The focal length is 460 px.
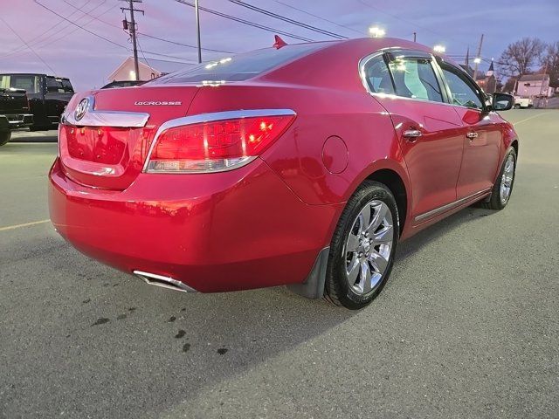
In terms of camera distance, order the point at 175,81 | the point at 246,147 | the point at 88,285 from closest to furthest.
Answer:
the point at 246,147 < the point at 175,81 < the point at 88,285

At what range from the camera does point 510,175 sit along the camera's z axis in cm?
534

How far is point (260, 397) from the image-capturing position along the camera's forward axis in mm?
2045

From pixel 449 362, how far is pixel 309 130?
1.34m

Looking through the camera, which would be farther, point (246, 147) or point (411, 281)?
point (411, 281)

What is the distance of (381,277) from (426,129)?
1043 mm

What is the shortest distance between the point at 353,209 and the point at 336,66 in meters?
0.84

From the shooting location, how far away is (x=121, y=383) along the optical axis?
2.12m

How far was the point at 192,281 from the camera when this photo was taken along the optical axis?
84.3 inches

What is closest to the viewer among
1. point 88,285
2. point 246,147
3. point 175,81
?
point 246,147

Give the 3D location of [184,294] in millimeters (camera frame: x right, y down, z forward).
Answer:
(-613, 551, 2992)

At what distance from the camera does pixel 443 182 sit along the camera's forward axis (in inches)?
136

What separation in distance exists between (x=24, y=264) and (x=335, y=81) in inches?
106

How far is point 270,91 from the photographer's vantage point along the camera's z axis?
219cm

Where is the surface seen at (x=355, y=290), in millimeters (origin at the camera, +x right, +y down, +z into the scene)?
(455, 481, 2750)

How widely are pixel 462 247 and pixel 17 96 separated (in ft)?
42.0

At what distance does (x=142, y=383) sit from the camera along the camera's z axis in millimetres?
2127

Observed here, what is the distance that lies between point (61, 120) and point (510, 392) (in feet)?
9.20

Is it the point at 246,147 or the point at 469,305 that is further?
the point at 469,305

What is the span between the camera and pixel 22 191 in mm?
6348

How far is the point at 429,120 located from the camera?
3.18 m

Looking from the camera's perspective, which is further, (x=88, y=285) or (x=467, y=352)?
(x=88, y=285)

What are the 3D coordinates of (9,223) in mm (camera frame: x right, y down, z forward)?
(-2725, 145, 4660)
